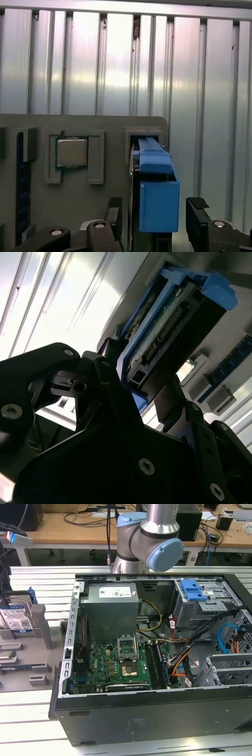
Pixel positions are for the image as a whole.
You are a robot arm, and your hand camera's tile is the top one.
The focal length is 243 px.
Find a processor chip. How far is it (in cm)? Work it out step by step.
Location: (72, 152)
Endpoints: (56, 152), (87, 152)
Size in pixels = 87 − 56 = 31 px
True size ≈ 3.3 cm
Distance = focal length × true size / size in pixels = 243 × 3.3 / 31 = 25.9 cm
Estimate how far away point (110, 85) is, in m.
0.285
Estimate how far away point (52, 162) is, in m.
0.266
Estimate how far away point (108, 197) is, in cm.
27.6
